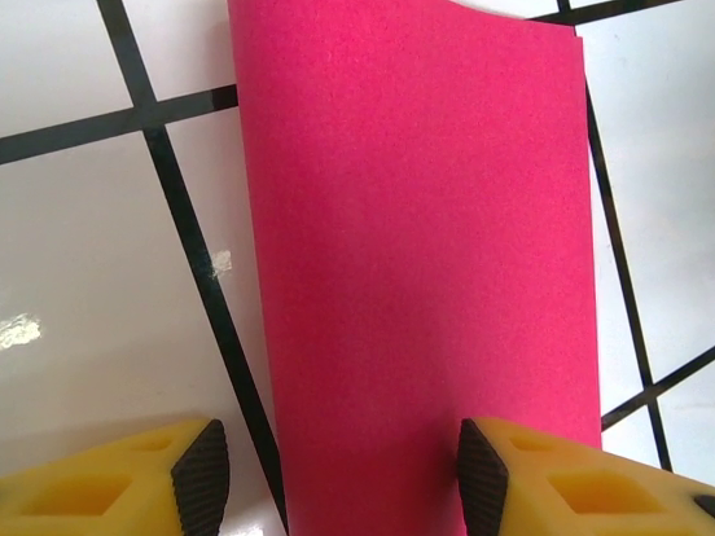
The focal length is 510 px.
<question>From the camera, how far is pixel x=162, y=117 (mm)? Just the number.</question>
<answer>87</answer>
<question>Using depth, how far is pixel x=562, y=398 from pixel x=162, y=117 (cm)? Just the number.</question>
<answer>10.6</answer>
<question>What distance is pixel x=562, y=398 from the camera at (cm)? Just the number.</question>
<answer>12.3</answer>
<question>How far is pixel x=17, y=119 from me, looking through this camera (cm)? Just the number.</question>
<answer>7.8</answer>
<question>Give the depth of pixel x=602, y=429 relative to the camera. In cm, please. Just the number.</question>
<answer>13.5</answer>
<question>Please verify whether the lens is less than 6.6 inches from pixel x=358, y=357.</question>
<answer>Yes.</answer>
